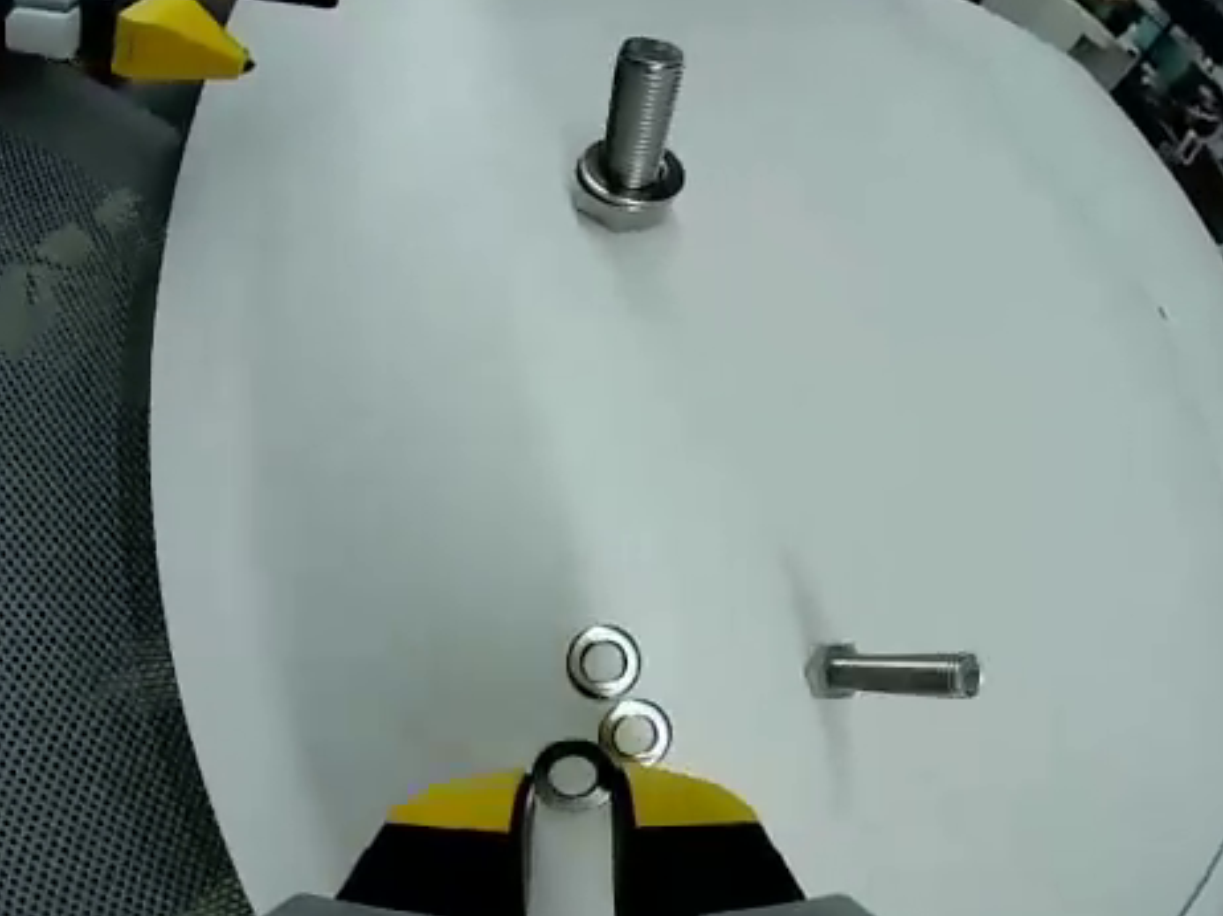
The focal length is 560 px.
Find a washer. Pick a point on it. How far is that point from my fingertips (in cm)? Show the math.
Where the fingertips would meet: at (595, 752), depth ≈ 12.8 cm
Washer: at (599, 647), depth ≈ 14.5 cm
Forward = object depth − fingertip depth = 14.5 − 12.8 = 1.7 cm
Right of the fingertips ≈ 0.2 cm
Down from the fingertips ≈ -2.3 cm
Straight-line distance = √(forward² + right² + down²) = √(1.7² + 0.2² + (-2.3)²) = 2.9 cm
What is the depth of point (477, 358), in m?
0.163
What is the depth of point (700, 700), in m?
0.143
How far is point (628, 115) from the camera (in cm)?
13.1
